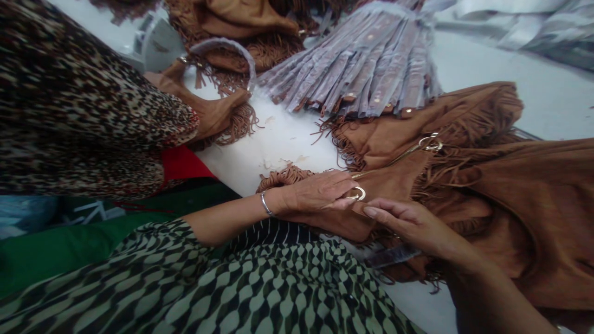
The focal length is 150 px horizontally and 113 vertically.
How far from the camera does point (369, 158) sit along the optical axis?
1.138 feet

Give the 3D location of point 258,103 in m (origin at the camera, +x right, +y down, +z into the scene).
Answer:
(-0.100, -0.266, 0.464)

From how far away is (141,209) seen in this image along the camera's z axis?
126.8cm

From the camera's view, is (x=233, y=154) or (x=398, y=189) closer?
(x=398, y=189)

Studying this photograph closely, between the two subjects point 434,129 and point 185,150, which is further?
point 185,150

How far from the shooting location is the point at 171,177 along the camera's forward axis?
356mm

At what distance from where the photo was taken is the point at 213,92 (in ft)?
1.606

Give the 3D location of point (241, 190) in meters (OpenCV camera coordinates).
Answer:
(-0.144, 0.090, 0.435)

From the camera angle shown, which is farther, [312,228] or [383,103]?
[312,228]

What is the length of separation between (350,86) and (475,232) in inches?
18.48

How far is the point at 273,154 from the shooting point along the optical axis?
43.6 centimetres

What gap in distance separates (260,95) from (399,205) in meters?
0.514

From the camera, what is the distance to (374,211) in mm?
215

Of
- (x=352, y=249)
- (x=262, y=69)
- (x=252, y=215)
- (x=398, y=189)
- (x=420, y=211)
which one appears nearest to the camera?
(x=420, y=211)

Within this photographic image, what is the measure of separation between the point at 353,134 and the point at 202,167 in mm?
427

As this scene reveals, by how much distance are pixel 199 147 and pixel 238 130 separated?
0.469 feet

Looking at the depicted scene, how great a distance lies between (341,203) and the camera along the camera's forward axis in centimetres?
23.2

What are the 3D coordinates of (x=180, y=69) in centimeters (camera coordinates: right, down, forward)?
(-34.6, -40.8, 46.2)

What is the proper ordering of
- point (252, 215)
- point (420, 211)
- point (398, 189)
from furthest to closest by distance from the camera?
point (398, 189) → point (252, 215) → point (420, 211)

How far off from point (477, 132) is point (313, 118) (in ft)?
1.131

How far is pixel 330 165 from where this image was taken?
415 millimetres

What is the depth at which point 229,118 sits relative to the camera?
447 millimetres

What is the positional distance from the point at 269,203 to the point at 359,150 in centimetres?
27.7
